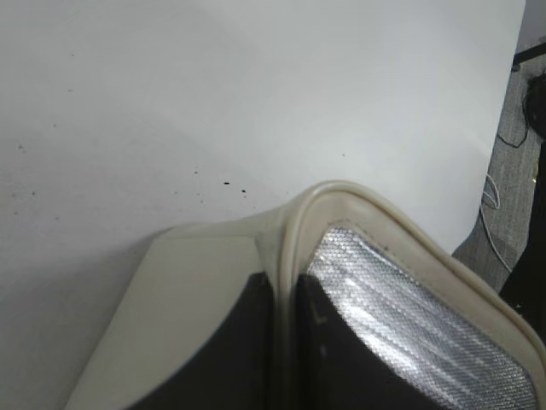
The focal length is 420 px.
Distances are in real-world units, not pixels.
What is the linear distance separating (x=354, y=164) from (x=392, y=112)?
0.207ft

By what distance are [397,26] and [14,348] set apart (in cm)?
34.8

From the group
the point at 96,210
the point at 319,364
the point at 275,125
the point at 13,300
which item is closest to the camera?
the point at 319,364

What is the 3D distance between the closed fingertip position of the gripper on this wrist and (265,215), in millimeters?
148

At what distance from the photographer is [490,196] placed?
5.322 ft

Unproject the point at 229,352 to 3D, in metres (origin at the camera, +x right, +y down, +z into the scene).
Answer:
(-0.008, 0.030, 0.078)

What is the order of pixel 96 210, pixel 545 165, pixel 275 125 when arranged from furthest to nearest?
pixel 545 165
pixel 275 125
pixel 96 210

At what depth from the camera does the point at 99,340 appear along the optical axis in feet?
0.71

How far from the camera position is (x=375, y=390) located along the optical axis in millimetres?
66

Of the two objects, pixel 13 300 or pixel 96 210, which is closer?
pixel 13 300

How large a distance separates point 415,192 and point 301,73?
13.6 cm

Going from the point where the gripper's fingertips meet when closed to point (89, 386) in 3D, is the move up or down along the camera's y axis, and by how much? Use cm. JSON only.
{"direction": "down", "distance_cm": 5.9}

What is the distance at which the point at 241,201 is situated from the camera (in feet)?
0.87

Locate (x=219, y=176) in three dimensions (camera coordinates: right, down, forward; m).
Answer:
(-0.033, -0.009, 0.260)

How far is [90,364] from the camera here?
21.2 cm

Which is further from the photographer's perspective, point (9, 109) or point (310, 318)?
point (9, 109)

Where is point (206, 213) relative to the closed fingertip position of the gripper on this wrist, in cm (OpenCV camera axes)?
(-4.3, -2.1, 13.4)

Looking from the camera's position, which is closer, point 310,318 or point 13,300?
point 310,318

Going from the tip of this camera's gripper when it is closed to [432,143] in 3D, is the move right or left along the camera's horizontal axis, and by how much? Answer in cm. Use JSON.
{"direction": "right", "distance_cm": 13.5}

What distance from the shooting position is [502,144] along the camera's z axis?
5.552 ft

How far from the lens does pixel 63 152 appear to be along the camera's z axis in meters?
0.22

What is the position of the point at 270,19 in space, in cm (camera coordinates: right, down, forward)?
(-0.2, -11.9, 29.2)

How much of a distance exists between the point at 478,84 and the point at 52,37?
1.188ft

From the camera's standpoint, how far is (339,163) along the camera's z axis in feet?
1.01

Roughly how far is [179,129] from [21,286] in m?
0.12

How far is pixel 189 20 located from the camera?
0.26 metres
